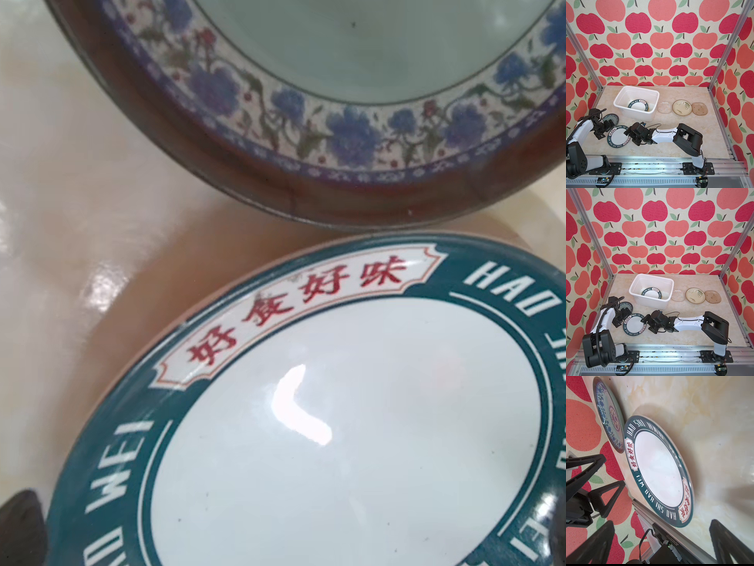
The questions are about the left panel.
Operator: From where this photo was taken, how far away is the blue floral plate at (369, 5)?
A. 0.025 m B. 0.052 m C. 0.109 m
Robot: C
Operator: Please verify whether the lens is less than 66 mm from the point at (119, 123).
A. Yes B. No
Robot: B
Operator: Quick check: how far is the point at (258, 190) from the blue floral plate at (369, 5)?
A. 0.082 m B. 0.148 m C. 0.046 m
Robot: C
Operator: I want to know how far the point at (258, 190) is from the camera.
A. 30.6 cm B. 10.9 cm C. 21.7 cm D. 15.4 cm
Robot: B
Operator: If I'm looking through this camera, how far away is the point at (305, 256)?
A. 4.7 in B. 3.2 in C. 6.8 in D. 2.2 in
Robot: A
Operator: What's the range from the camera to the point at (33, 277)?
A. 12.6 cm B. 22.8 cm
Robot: A
